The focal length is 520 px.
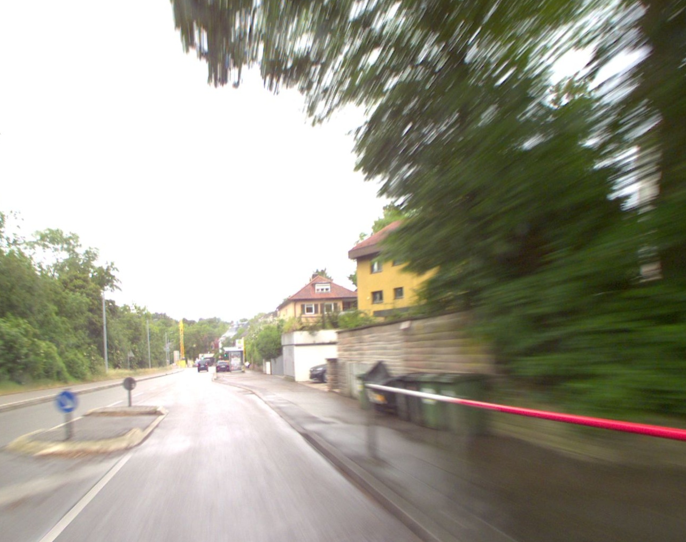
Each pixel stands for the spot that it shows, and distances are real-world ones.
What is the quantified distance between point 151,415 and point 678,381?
11074 mm

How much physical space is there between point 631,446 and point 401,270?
6.67 meters

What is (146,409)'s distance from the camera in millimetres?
13591

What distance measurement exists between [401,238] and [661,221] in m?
5.60

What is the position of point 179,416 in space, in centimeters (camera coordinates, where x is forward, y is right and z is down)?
(1325, -447, 386)

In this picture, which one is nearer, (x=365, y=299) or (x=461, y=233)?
(x=461, y=233)

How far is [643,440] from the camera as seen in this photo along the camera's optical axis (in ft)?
22.5

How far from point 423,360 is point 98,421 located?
314 inches

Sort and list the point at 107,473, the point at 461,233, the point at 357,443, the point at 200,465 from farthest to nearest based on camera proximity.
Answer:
the point at 461,233, the point at 357,443, the point at 200,465, the point at 107,473

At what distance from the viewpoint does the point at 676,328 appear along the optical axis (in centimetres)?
670

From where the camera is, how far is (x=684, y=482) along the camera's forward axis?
5.94m

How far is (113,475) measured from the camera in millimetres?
5975

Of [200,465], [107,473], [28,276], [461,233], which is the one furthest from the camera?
[28,276]

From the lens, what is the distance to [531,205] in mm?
7958

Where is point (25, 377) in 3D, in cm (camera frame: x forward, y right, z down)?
(2657, -1856, 586)

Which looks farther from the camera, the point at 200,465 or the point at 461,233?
the point at 461,233

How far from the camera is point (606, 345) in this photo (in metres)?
7.13

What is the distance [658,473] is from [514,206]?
371 centimetres

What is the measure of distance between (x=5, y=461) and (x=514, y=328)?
25.9ft

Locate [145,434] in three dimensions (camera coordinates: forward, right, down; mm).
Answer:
(9538, -3960, 3206)

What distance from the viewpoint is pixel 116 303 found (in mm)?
72409

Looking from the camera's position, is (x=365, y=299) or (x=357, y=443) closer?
(x=357, y=443)

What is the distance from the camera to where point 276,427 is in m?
11.2
